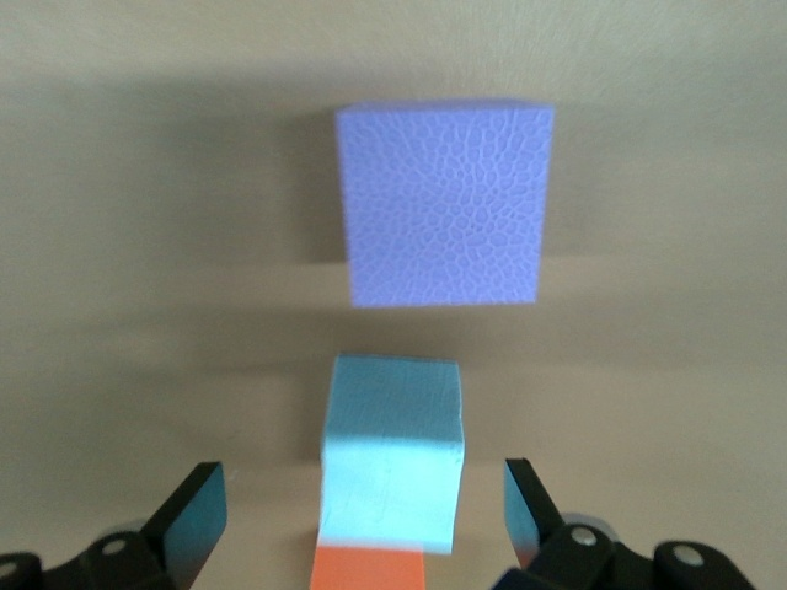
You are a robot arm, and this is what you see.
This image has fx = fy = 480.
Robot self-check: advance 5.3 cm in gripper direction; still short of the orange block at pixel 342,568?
yes
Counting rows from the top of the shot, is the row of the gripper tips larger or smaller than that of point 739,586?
The row number is smaller for the gripper tips.
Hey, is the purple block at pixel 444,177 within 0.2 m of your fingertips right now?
yes
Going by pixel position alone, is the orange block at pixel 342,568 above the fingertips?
No.
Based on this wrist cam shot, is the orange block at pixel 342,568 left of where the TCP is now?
yes
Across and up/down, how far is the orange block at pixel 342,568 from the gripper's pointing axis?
You'd move 2 cm left and 11 cm down.
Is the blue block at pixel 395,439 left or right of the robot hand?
I'm going with right.
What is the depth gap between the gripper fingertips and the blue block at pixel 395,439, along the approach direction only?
I'd say 3 cm.
